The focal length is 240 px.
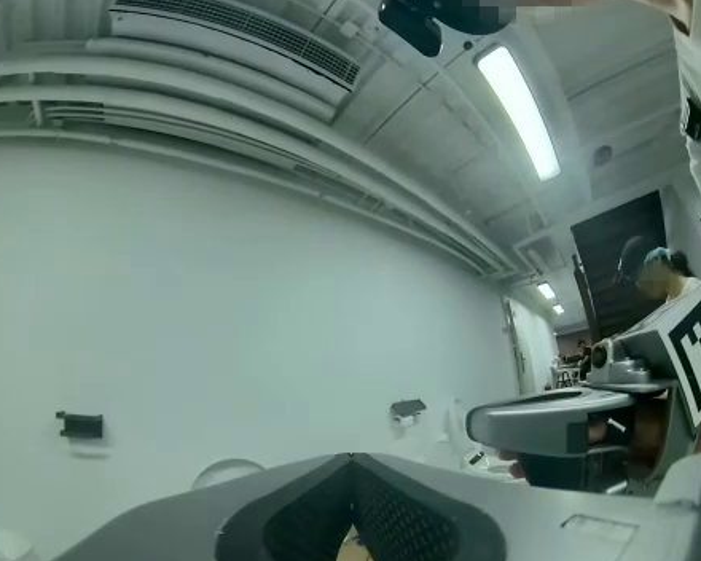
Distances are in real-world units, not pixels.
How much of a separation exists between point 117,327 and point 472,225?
2621mm

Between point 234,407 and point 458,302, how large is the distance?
7.608ft

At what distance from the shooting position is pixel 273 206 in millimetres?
1514

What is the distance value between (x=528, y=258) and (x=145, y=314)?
149.92 inches

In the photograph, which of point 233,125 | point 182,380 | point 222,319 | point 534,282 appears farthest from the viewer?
point 534,282

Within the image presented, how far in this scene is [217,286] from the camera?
109.5 cm

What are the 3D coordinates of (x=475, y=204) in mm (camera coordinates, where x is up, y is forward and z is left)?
(800, 2323, -1262)

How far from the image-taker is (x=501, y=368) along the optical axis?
2.65m

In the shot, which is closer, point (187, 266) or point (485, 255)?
point (187, 266)

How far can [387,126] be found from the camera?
1.64 meters

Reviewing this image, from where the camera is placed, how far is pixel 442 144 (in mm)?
1750

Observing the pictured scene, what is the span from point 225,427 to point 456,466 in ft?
4.34

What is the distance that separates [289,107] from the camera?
1193 millimetres

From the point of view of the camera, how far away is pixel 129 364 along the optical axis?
720 millimetres

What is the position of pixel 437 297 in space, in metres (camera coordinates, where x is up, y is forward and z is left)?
(-0.145, 2.241, -0.831)

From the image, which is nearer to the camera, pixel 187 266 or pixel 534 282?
pixel 187 266

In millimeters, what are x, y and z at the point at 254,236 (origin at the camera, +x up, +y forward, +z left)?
(264, 1339, 549)

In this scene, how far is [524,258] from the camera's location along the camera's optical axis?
2.81 meters

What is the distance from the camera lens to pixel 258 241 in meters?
1.35

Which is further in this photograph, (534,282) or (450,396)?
(534,282)

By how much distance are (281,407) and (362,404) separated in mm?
506

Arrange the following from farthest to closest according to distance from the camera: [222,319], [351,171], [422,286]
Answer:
[422,286]
[351,171]
[222,319]

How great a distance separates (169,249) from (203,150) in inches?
27.01
